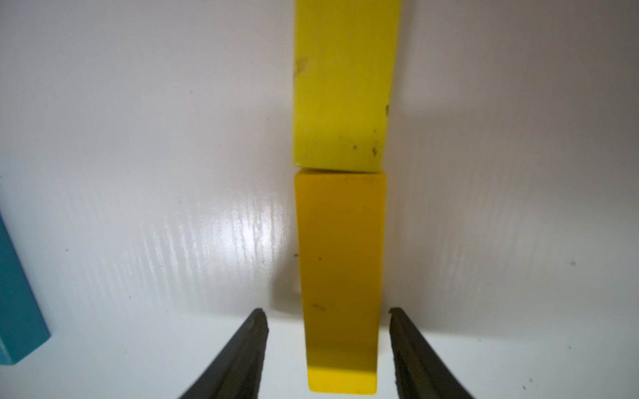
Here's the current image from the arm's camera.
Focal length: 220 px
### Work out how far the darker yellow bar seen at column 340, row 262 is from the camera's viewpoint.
8.1cm

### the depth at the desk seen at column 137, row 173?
8.9cm

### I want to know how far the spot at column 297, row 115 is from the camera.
6.8cm

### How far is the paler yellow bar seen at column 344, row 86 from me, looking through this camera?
6.6cm

